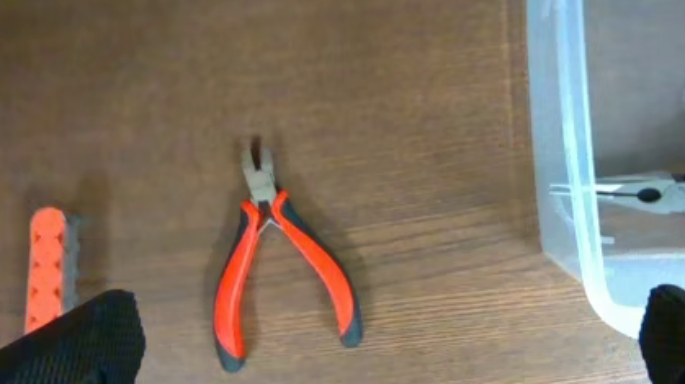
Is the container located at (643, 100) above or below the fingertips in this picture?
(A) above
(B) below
(A) above
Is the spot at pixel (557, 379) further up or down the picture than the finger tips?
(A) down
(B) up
(A) down
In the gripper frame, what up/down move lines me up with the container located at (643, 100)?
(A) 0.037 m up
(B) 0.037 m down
(B) 0.037 m down
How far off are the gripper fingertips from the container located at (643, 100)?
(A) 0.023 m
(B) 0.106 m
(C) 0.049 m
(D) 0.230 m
(D) 0.230 m
